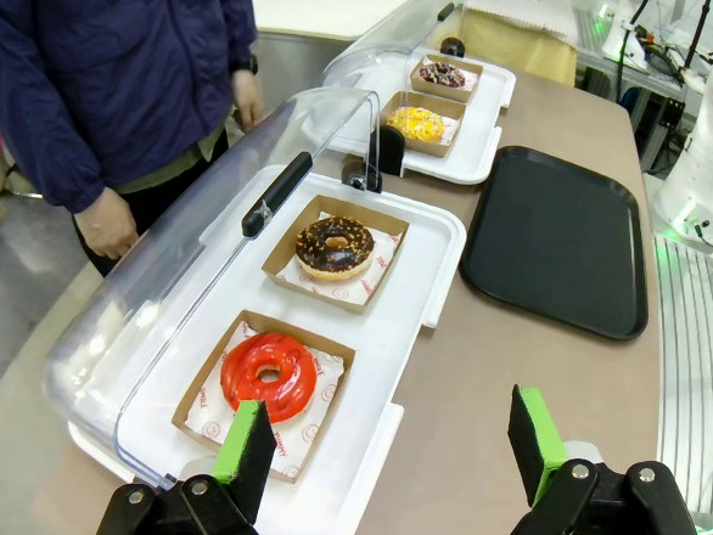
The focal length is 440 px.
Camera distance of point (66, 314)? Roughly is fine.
Roughly 58 in from the viewpoint.
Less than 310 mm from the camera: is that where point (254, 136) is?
no
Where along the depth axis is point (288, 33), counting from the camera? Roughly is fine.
42 in.
